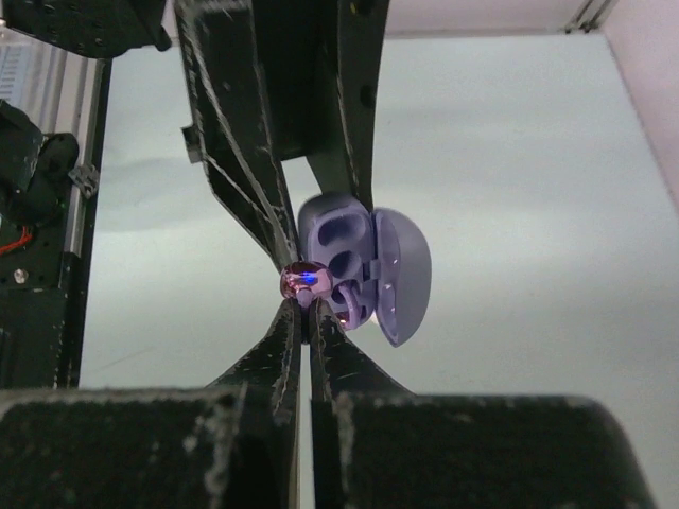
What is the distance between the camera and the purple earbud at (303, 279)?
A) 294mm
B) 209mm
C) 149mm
C)
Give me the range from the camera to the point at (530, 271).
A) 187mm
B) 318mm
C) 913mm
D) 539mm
D)
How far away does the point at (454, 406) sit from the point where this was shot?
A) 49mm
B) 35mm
B)
